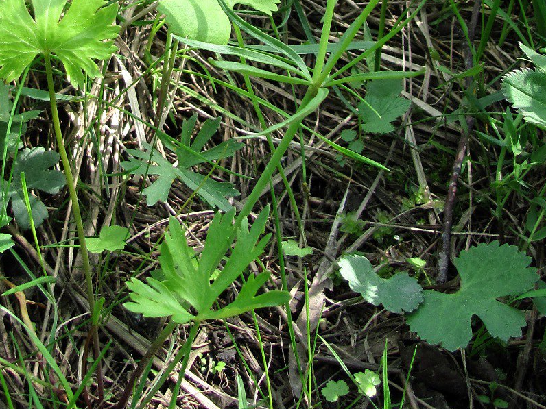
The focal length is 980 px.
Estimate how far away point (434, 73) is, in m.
0.483
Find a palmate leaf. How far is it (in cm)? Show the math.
Pixel: (203, 273)
Endpoints: (125, 305), (267, 242)
Size in the image = sqrt((267 - 125)^2 + (305 - 242)^2) = 155 px
True size ≈ 5.2 cm
Distance from the camera = focal length * true size / size in the image = 980 * 5.2 / 155 = 32.9 cm
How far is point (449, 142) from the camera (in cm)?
46.2
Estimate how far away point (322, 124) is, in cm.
47.1
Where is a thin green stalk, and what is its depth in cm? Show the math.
Pixel: (70, 186)
Endpoints: (46, 55), (93, 314)
Size in the image = sqrt((93 - 46)^2 + (314 - 55)^2) = 263 px
True size ≈ 9.6 cm
Distance from the camera = focal length * true size / size in the image = 980 * 9.6 / 263 = 35.8 cm
